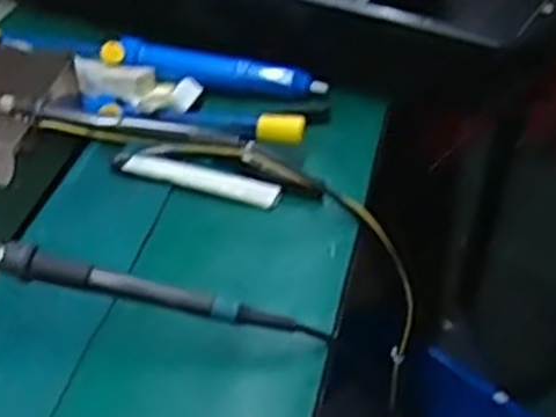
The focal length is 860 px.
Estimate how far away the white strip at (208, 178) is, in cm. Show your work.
Opposite edges: (116, 157), (279, 199)
True size ~ 12.1 cm
Size in the image = sqrt((279 - 116)**2 + (199 - 157)**2) = 168 px
Depth = focal length * true size / size in the image = 860 * 12.1 / 168 = 61.9 cm
